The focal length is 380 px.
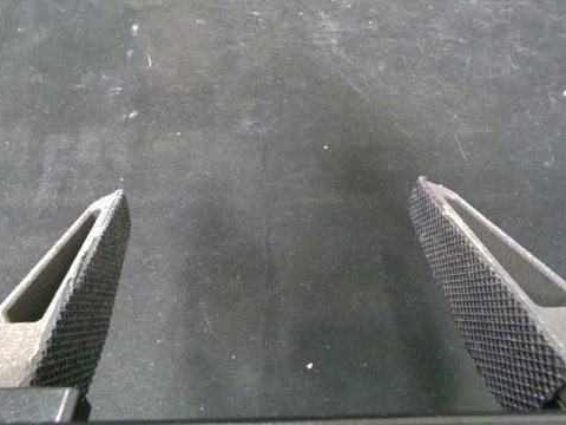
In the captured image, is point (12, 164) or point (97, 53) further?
point (97, 53)

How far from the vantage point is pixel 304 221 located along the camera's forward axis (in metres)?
0.205

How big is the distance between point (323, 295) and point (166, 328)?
0.079 metres

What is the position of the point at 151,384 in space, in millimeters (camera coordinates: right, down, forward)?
(-62, 81, 173)

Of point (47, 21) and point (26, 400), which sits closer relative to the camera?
point (26, 400)

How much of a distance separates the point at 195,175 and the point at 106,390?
0.382 feet

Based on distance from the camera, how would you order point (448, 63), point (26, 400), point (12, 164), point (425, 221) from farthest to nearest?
1. point (448, 63)
2. point (12, 164)
3. point (425, 221)
4. point (26, 400)

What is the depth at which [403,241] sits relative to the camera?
20.5cm

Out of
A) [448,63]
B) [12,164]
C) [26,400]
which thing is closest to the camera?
[26,400]

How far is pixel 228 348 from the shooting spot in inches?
7.15

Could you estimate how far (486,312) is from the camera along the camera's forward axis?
0.092 meters

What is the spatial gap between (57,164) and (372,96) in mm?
190

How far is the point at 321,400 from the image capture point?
0.178m

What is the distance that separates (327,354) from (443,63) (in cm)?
19.2

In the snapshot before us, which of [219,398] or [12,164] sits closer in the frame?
[219,398]

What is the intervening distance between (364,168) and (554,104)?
0.126 meters

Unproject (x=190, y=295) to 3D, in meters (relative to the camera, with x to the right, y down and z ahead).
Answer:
(-0.047, 0.042, 0.188)

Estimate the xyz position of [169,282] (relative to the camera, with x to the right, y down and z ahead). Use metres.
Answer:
(-0.058, 0.036, 0.189)

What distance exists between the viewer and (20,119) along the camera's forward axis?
8.36 inches

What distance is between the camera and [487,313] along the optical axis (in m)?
0.092

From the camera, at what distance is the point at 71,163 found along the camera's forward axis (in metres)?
0.206

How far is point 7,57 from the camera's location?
0.742 feet

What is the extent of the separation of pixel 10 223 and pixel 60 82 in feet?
0.308
